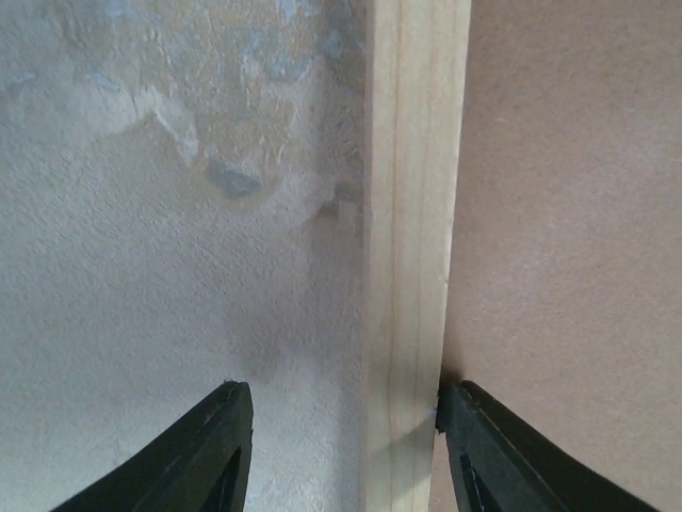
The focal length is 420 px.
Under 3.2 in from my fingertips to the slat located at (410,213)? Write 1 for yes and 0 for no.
1

